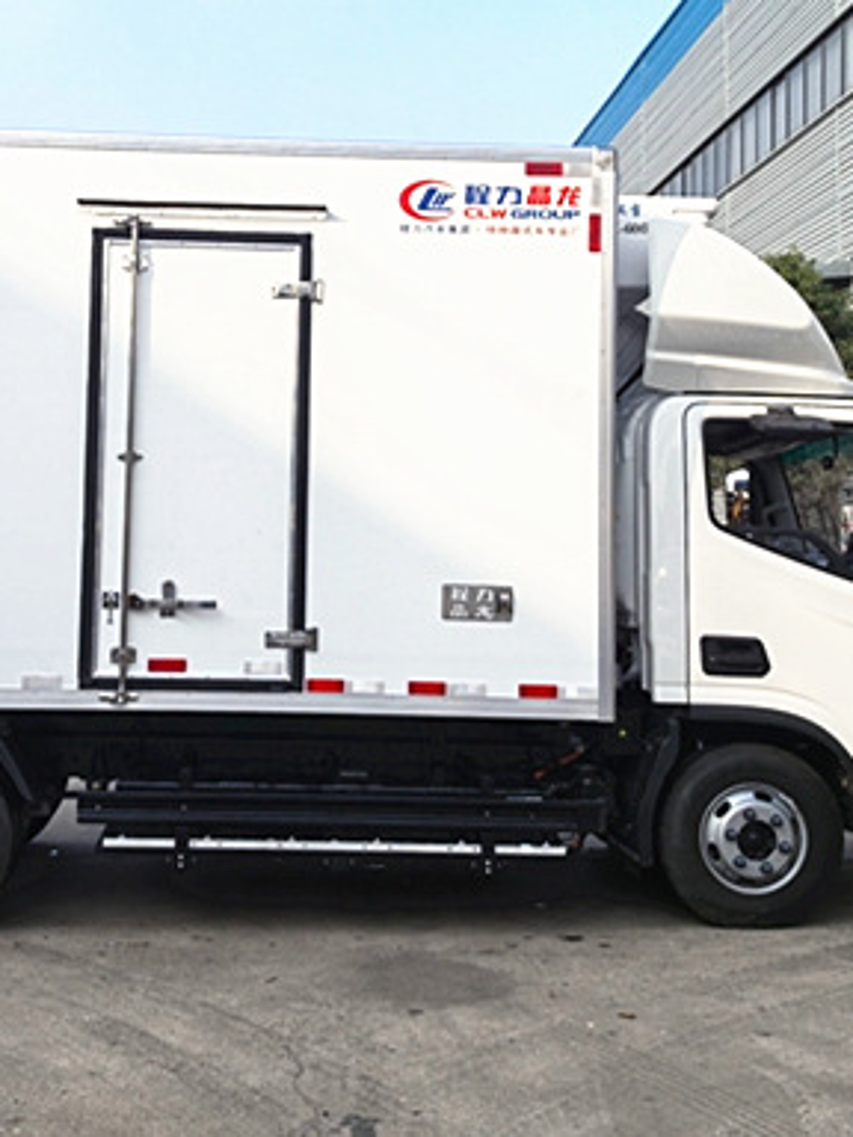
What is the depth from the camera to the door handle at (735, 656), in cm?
563.6
